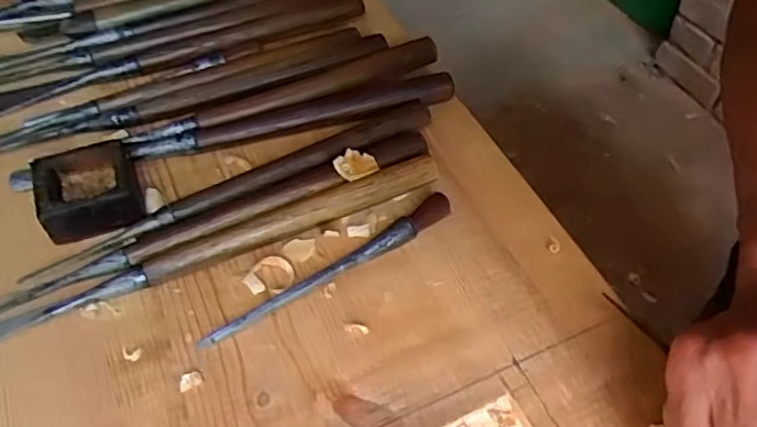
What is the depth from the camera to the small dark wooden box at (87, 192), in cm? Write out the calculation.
Edges: (35, 212), (141, 185)
Actual size across the line of sight: about 5.9 cm
Apparent size = sqrt((141 - 35)^2 + (212 - 185)^2) = 109 px
Focal length: about 640 px
Depth = focal length * actual size / apparent size = 640 * 5.9 / 109 = 34.6 cm
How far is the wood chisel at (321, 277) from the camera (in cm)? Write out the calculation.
Edges: (204, 347), (447, 197)
Actual size across the line of sight: about 14.5 cm
Apparent size = sqrt((447 - 204)^2 + (347 - 197)^2) = 286 px
Depth = focal length * actual size / apparent size = 640 * 14.5 / 286 = 32.4 cm
